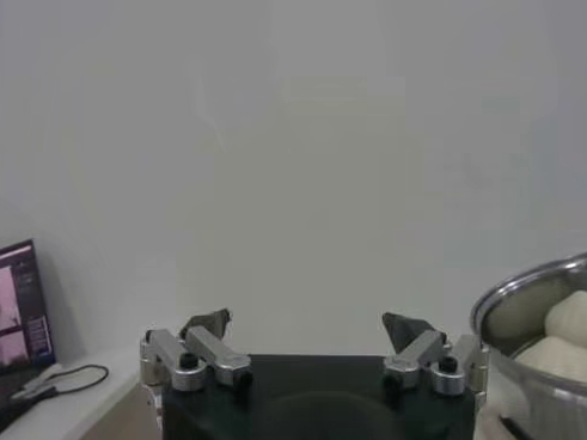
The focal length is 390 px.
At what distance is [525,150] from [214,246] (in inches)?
21.37

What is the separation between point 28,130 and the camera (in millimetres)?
776

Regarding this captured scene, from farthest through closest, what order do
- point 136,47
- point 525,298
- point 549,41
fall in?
point 136,47 → point 549,41 → point 525,298

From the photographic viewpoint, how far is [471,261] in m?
0.643

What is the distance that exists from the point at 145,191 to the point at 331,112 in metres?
0.375

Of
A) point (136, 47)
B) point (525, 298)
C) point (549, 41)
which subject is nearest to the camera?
point (525, 298)

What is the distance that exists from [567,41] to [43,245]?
985 mm

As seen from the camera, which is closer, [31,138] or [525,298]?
[525,298]

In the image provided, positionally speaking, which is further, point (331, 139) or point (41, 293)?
point (41, 293)

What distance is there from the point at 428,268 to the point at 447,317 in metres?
0.089

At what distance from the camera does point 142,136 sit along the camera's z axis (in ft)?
2.407

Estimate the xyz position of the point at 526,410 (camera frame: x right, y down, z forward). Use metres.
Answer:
(0.165, 0.135, 0.276)

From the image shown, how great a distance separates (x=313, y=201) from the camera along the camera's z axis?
2.247 ft

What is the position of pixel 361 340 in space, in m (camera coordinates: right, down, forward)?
(0.120, 0.211, 0.690)

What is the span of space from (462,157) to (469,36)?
186 millimetres

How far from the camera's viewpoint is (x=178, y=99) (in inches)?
28.19

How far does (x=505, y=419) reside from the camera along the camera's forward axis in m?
0.302

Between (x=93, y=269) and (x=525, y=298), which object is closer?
(x=525, y=298)

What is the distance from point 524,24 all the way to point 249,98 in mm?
446

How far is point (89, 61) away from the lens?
743mm

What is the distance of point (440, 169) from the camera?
0.639m

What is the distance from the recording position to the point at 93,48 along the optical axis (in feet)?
2.425

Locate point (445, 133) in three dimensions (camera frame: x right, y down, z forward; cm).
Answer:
(24.4, -13.9, 63.3)
